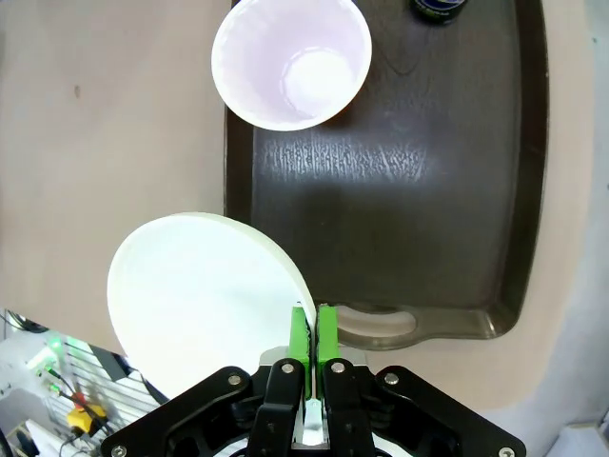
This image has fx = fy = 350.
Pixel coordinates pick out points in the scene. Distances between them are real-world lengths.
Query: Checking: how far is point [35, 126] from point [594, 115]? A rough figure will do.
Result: 681 millimeters
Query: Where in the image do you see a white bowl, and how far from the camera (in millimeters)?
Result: [201, 296], 188 millimeters
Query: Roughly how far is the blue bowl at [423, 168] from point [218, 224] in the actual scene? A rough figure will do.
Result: No blue bowl in this image
